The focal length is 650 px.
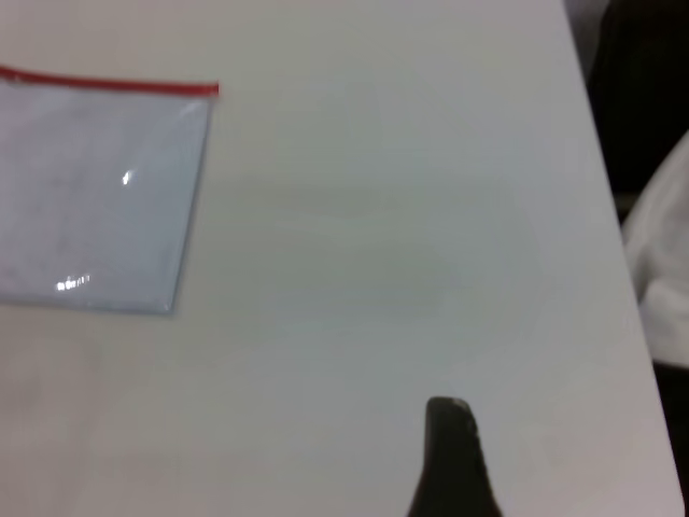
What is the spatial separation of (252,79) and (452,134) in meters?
0.20

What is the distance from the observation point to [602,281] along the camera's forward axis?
55.8 centimetres

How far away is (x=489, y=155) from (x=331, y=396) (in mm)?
273

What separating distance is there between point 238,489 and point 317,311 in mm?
148

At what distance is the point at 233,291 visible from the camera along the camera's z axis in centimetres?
54.0

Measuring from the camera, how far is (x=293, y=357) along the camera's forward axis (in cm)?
51.8

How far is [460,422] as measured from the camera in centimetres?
11.3

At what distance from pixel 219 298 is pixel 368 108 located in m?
0.24

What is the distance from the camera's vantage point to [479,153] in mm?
614

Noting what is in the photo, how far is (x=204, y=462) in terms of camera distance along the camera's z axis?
480 millimetres

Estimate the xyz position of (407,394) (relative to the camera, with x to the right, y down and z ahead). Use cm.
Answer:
(5.3, 10.1, 50.8)

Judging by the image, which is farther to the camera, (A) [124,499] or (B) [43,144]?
(B) [43,144]

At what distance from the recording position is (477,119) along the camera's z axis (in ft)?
2.07

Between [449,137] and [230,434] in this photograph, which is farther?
[449,137]

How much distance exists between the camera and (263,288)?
543 mm

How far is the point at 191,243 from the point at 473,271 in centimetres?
24.1

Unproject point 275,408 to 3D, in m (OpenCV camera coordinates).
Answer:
(-0.048, 0.110, 0.499)

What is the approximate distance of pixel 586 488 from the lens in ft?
1.58

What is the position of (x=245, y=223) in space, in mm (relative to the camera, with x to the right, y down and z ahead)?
(-81, -35, 569)

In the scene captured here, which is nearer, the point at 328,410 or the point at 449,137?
the point at 328,410

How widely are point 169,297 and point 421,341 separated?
0.21 m
